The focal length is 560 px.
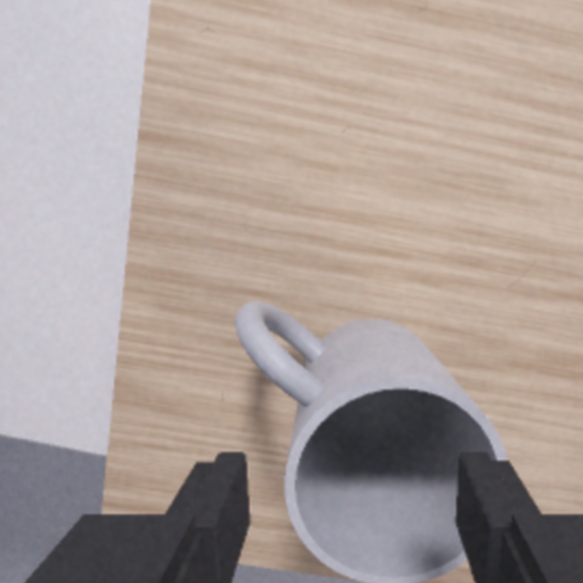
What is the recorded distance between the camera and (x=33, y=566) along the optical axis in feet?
3.475

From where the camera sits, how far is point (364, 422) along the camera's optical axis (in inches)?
10.55

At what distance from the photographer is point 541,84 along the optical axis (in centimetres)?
25.2

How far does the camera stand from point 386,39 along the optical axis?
25.5 centimetres

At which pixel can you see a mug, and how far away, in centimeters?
(371, 444), 26.9 centimeters

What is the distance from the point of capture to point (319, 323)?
0.882 ft

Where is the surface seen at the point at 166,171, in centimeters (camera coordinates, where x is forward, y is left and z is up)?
(26.7, 5.3, 5.1)

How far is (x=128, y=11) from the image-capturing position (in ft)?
0.862

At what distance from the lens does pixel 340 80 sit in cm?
25.8

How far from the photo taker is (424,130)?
0.257 meters
